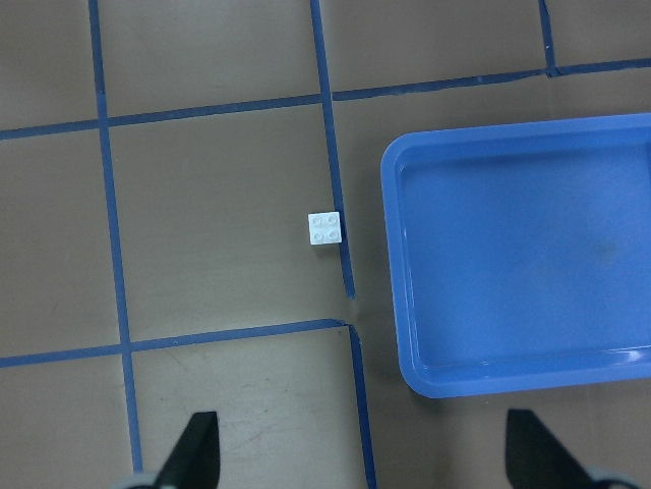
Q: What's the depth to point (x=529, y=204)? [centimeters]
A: 50.4 cm
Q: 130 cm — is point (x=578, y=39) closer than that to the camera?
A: yes
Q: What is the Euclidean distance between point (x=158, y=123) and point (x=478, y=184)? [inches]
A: 13.8 in
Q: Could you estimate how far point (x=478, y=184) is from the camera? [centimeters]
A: 50.5 cm
